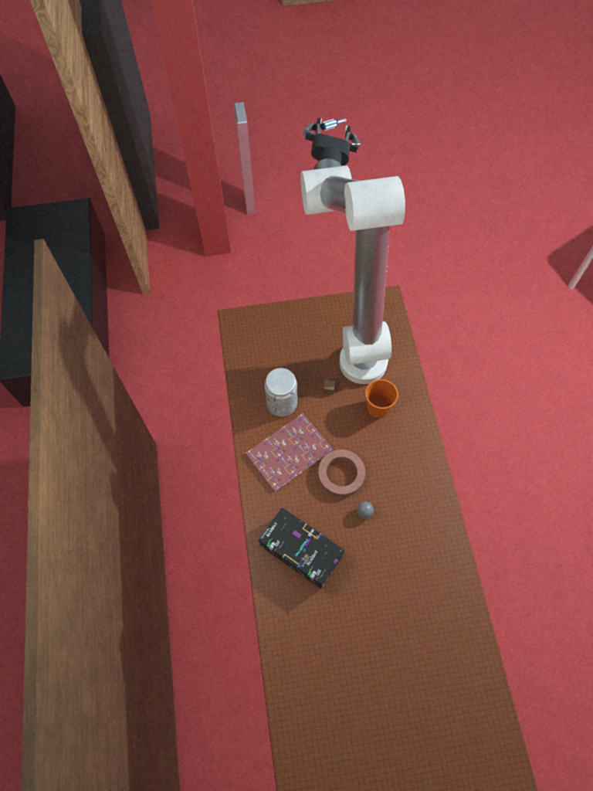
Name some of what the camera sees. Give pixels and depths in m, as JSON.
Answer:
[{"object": "cup", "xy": [381, 397], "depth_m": 1.680}, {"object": "jar", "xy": [281, 392], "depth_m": 1.555}]

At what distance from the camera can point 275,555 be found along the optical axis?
149.5cm

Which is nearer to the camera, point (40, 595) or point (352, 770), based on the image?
point (40, 595)

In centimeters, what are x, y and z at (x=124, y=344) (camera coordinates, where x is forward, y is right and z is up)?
(282.3, -74.6, 22.0)

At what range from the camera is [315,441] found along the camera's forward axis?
1.627 metres

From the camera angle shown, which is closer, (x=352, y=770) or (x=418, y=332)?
(x=352, y=770)

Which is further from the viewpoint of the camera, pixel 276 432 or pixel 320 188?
pixel 276 432

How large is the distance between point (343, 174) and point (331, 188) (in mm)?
68

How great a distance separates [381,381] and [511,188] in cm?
203.5

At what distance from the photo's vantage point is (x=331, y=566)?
56.87 inches

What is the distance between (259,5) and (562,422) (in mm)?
2969

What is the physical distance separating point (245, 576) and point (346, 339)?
115.8cm

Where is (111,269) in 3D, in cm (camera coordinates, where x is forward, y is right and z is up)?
(299.7, -85.3, 57.9)

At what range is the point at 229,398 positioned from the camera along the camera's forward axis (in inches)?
66.62

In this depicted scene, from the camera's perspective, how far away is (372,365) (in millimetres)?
1679

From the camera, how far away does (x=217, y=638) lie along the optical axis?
2298 mm

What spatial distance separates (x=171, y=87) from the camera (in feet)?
7.230

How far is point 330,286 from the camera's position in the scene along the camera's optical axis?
2.948 metres
